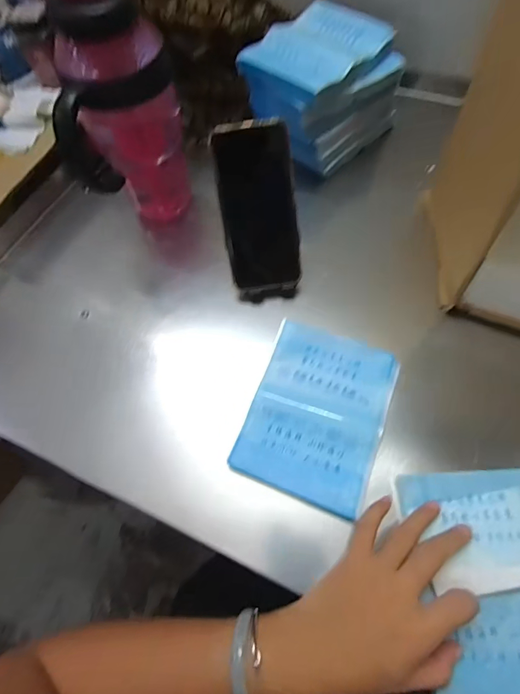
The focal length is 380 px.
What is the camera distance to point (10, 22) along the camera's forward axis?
484mm

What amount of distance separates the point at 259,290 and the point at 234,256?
0.155 feet

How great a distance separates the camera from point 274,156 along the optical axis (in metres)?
0.37

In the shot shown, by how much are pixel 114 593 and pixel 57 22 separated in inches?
43.65

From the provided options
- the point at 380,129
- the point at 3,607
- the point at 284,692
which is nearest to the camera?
the point at 284,692

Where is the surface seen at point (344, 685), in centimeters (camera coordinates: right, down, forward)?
(5.8, 23.0, 26.3)

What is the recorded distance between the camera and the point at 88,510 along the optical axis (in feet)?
3.58

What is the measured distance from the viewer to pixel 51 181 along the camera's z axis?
523 millimetres

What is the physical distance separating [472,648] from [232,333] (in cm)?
63.6

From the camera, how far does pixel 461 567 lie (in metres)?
0.30

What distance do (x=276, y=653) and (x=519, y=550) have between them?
206mm

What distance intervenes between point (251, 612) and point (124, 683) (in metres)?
0.10

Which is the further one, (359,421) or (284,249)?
(284,249)

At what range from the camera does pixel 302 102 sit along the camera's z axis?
43.1 centimetres

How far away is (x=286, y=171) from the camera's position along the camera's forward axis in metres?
0.38

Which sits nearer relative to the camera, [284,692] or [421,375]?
[284,692]

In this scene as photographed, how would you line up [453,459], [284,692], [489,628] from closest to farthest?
[284,692] < [489,628] < [453,459]

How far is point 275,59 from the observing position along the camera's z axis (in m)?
0.44

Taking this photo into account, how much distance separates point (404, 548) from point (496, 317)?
0.26 m

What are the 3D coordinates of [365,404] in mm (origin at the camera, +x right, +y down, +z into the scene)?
(102, 55, 367)

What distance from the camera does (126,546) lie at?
3.322 feet

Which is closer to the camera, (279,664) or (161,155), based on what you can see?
(279,664)

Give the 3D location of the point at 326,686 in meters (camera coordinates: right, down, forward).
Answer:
(0.046, 0.230, 0.263)
